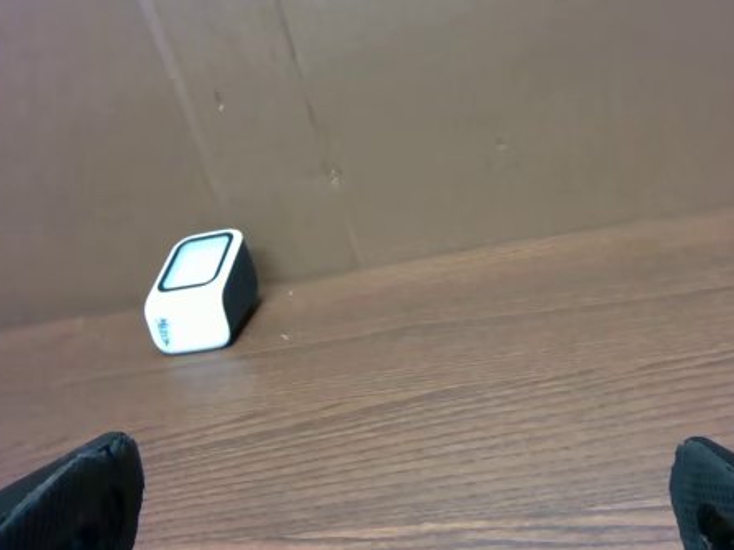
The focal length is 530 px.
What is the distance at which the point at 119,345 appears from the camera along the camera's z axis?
648 millimetres

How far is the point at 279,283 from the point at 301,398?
0.26 m

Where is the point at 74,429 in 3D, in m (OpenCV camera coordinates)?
(-0.261, 0.138, 0.505)

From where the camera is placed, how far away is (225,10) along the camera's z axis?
55.5 cm

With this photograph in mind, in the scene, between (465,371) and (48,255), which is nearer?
(465,371)

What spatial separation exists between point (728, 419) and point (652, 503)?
0.266 ft

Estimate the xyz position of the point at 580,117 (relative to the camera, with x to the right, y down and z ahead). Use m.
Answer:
(0.223, -0.165, 0.534)

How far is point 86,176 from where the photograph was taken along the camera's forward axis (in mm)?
678

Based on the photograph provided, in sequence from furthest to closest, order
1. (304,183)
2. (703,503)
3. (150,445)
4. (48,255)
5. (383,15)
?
(48,255) → (304,183) → (383,15) → (150,445) → (703,503)

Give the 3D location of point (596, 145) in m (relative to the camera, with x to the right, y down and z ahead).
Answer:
(0.245, -0.138, 0.543)

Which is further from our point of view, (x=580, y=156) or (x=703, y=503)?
(x=580, y=156)

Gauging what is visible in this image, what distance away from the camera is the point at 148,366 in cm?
57.9

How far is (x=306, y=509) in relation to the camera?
340 millimetres

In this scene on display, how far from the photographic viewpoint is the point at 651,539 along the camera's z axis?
25.5 centimetres

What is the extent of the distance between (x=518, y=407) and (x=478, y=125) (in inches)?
12.54

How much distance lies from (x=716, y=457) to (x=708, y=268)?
1.487ft

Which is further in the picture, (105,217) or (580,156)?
(105,217)

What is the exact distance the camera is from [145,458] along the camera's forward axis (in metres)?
0.44

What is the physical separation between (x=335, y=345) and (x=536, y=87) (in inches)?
12.96

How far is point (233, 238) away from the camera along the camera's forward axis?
1.995 feet

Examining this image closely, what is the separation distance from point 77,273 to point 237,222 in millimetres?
251

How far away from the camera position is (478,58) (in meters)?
0.53

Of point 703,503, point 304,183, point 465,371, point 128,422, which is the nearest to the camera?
point 703,503
